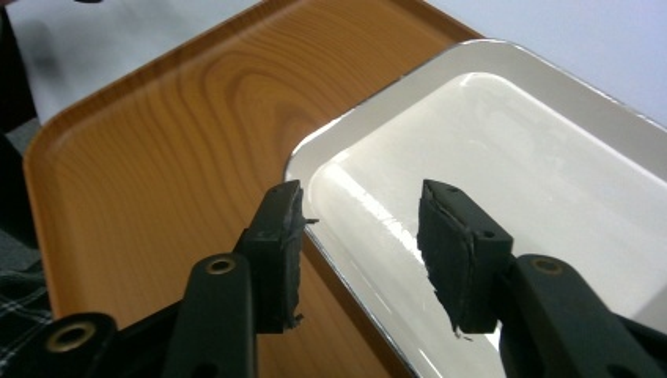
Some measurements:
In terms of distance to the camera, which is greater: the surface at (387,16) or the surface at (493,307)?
the surface at (387,16)

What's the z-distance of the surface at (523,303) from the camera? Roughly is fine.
6 cm

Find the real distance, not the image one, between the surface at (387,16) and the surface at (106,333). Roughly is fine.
25 cm

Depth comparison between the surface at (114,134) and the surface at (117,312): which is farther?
the surface at (114,134)

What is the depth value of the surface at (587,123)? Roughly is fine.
17 cm

